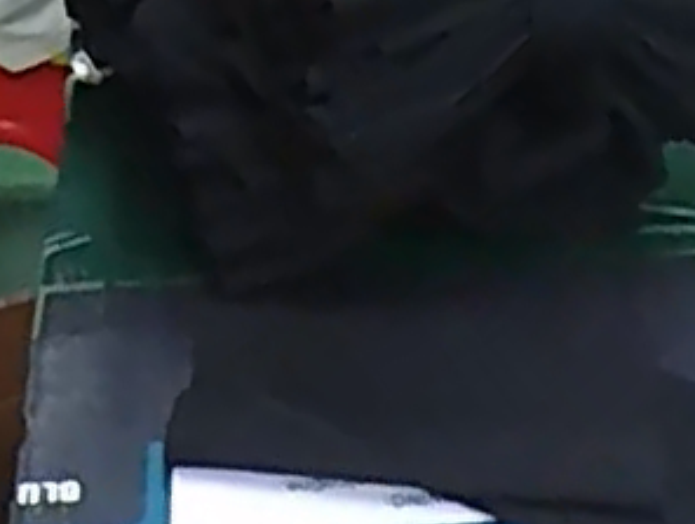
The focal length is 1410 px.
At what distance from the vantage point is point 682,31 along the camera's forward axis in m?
0.49

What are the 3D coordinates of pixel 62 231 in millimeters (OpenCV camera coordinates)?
(-114, -13, 579)

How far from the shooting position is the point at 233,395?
0.51 metres

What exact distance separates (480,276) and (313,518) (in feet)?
0.37

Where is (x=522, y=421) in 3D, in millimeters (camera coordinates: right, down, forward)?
(62, 57, 503)

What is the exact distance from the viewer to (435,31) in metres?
0.45

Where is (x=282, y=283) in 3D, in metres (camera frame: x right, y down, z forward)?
(-0.024, 0.008, 0.534)

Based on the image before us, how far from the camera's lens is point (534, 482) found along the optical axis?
48.8 cm

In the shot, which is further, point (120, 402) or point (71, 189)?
point (71, 189)

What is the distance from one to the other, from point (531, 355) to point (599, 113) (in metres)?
0.09

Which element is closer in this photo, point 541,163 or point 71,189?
point 541,163

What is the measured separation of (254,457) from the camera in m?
0.50

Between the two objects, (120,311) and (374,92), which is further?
(120,311)

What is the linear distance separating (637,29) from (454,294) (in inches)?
4.90

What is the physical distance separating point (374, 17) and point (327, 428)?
0.500 ft

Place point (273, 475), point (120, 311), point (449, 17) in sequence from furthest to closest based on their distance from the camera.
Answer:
1. point (120, 311)
2. point (273, 475)
3. point (449, 17)

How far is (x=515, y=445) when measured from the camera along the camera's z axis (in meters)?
0.50

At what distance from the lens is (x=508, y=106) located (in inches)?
19.39

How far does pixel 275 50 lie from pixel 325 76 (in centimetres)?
3.5

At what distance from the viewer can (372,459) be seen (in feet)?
1.65

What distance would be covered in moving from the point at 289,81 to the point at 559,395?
14.8cm

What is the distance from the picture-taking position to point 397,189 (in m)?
0.50

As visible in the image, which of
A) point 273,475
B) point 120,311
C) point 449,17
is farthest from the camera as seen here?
point 120,311
